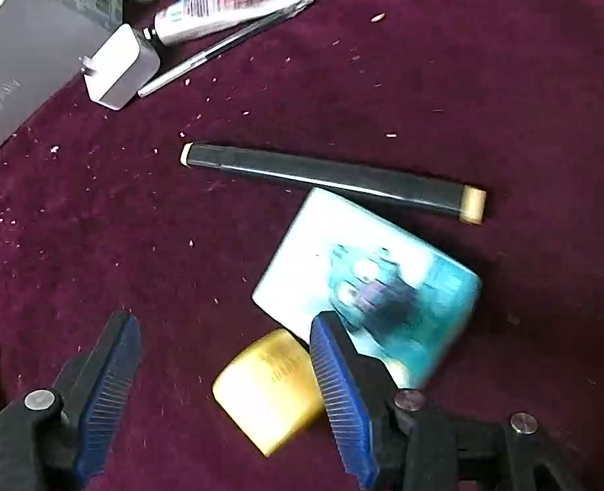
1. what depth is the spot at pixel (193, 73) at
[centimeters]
22.4 cm
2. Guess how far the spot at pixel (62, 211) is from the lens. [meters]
0.264 m
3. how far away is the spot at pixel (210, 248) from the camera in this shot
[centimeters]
20.3 cm
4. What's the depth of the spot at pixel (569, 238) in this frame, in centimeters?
13.5 cm
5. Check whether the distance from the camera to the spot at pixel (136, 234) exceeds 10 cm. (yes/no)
Yes
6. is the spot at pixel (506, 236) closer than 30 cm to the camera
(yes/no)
Yes
